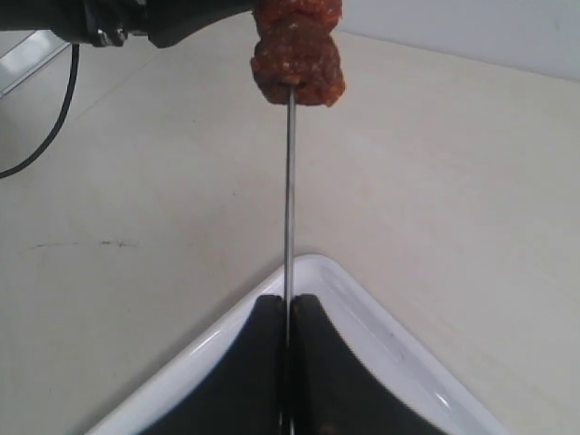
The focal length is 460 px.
What's the additional depth of the spot at pixel (x=17, y=214) compared with the tray at (x=380, y=321)? (Unit: inches) 13.6
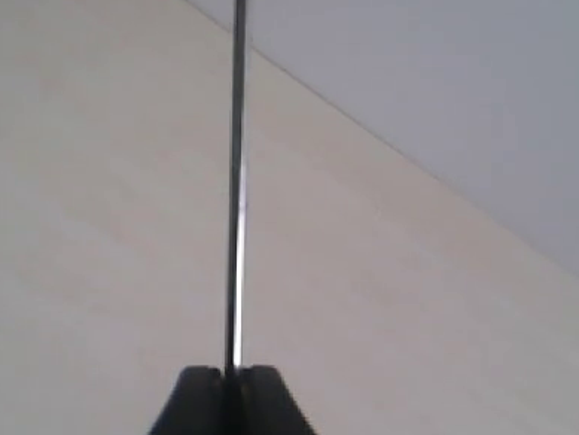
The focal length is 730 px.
What's the additional depth of the spot at pixel (x=435, y=355) compared with the spot at pixel (x=191, y=313)? (Unit: inches) 2.2
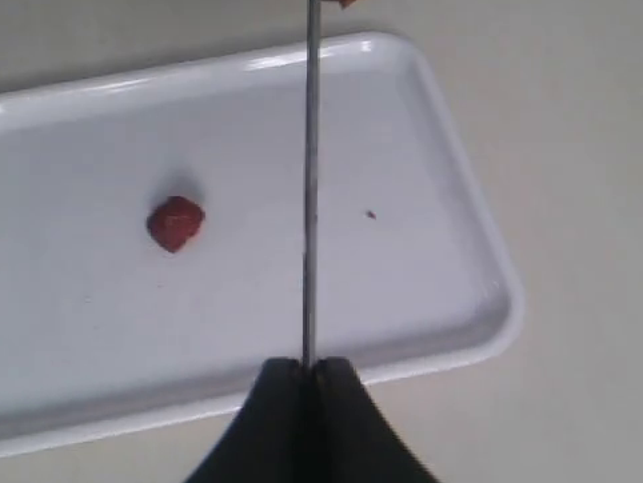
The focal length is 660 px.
What's the additional depth of the spot at pixel (x=232, y=27) compared with the spot at pixel (x=603, y=412)? (Unit: inches) 4.6
